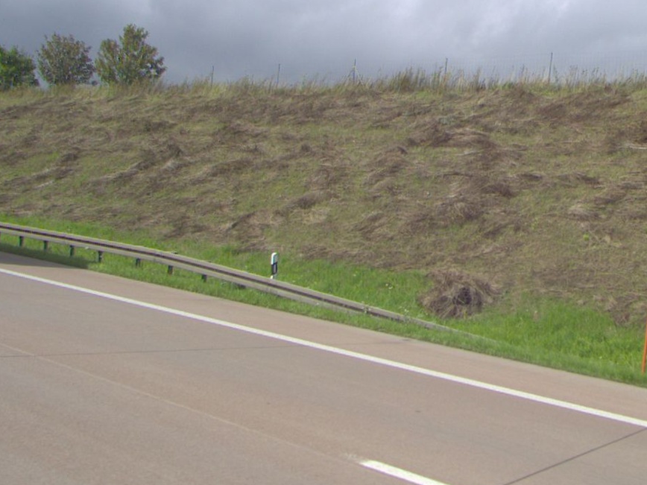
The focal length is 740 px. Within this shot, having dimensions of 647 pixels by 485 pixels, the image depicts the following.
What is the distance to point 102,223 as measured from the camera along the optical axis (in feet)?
96.3

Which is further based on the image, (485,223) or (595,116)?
(595,116)

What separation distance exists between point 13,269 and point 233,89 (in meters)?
25.7

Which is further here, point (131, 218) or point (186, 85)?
point (186, 85)

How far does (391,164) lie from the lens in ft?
86.5

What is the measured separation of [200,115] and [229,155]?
7217mm

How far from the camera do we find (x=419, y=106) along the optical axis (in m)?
30.8

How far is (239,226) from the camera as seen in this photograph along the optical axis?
83.6 ft

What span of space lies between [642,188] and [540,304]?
5.88 metres

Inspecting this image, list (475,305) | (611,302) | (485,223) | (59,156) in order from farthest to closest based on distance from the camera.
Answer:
(59,156) → (485,223) → (475,305) → (611,302)

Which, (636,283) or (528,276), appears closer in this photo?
(636,283)

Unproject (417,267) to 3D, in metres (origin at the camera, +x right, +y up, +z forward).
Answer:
(2.52, -0.64, 19.48)

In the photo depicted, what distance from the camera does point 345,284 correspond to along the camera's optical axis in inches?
775

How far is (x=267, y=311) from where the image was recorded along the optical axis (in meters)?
15.0

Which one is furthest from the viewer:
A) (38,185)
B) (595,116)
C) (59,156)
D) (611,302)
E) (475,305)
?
(59,156)

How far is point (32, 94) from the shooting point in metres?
55.0

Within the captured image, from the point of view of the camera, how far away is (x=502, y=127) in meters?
26.6

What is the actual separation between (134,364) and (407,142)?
20870 mm

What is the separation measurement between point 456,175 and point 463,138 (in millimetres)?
3004

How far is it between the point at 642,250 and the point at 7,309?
13578 mm

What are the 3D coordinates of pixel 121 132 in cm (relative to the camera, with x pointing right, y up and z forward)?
(-979, 521, 3923)

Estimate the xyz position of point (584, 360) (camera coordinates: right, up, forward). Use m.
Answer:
(4.10, -1.80, 11.10)

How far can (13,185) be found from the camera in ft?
120
